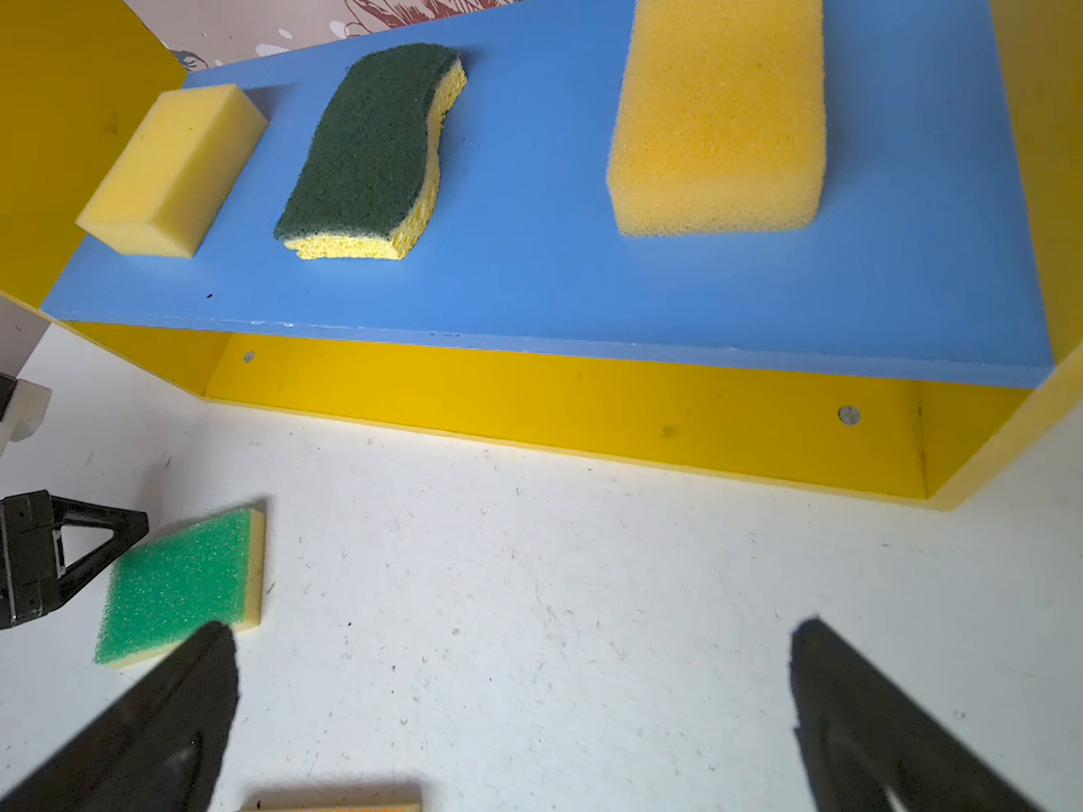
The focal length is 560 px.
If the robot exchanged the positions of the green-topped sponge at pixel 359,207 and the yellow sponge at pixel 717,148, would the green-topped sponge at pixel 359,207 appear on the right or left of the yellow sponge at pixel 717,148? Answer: Right
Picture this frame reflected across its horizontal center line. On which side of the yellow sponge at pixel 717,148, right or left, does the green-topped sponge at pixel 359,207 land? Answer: Left
